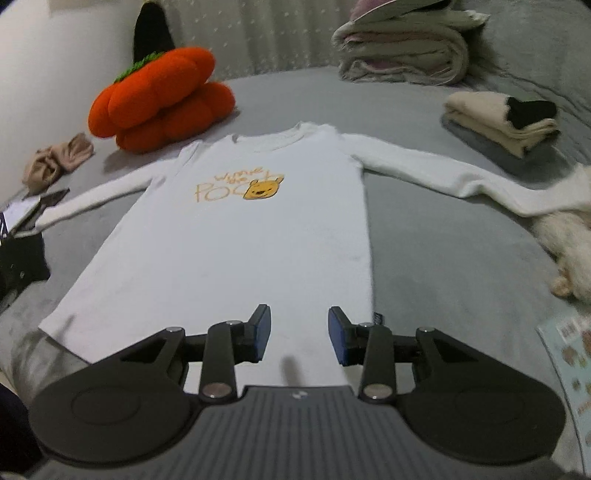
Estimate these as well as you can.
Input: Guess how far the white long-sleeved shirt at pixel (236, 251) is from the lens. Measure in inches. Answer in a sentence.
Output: The white long-sleeved shirt at pixel (236, 251) sits 10.3 in from the camera.
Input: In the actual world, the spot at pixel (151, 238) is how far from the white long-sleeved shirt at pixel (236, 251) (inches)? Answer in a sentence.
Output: The distance of the spot at pixel (151, 238) from the white long-sleeved shirt at pixel (236, 251) is about 4.8 in.
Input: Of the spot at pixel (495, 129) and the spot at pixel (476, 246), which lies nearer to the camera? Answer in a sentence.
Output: When the spot at pixel (495, 129) and the spot at pixel (476, 246) are compared by distance to the camera, the closer is the spot at pixel (476, 246).
